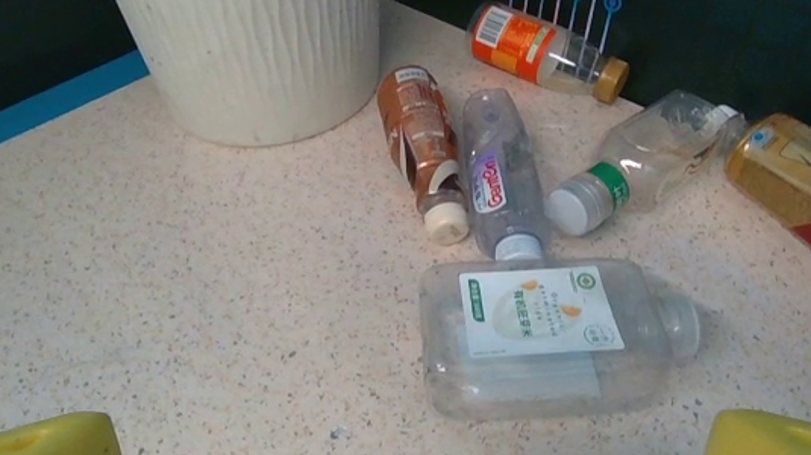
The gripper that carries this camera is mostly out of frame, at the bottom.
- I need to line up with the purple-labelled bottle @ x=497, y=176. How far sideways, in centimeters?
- Right by 6.7 cm
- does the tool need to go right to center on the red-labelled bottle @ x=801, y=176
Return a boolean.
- True
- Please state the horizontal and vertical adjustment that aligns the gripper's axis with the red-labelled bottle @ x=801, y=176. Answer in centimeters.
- Right by 27.9 cm / down by 8.3 cm
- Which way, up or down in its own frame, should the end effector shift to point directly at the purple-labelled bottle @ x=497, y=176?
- Down
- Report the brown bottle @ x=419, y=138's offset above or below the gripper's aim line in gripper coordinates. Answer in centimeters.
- Down by 7.6 cm
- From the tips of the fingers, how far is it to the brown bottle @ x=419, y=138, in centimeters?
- 38.7 cm
